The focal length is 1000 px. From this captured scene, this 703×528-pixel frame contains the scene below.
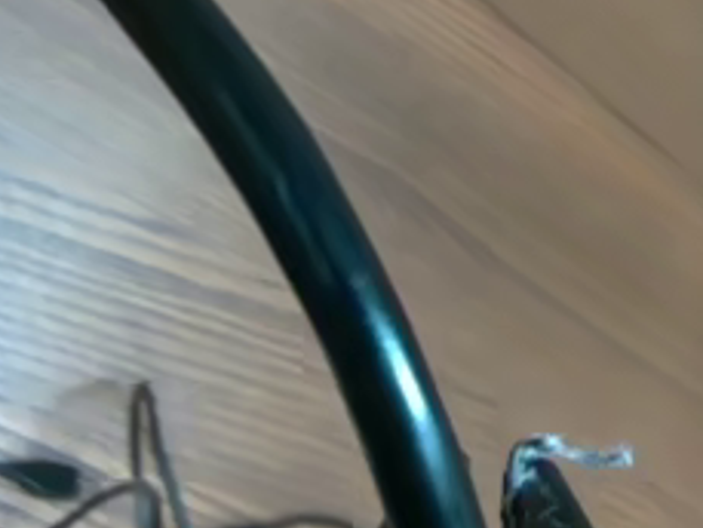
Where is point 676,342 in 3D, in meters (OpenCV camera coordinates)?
(0.269, 0.065, 0.808)

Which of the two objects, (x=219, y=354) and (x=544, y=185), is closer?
(x=219, y=354)

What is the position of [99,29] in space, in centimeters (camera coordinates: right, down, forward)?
(-13.5, -12.9, 55.8)

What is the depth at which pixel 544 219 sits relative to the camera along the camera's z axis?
28.84 inches

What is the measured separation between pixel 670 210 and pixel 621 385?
0.513 feet

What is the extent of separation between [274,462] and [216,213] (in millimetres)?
147

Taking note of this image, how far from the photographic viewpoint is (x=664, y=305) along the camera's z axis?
80.3 centimetres

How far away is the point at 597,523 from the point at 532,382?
0.123 meters

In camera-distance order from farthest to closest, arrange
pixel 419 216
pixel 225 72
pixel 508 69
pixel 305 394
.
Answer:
pixel 508 69 → pixel 419 216 → pixel 305 394 → pixel 225 72

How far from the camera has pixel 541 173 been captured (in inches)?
28.87

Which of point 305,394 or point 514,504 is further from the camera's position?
point 305,394

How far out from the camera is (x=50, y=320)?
539 mm

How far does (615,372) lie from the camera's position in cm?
76.6

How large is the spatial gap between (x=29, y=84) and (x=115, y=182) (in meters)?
0.066

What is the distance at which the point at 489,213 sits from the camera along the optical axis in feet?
2.302

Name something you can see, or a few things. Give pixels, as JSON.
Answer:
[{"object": "thick black cable", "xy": [225, 87]}]

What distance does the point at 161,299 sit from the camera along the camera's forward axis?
570mm

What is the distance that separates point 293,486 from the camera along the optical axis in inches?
23.98
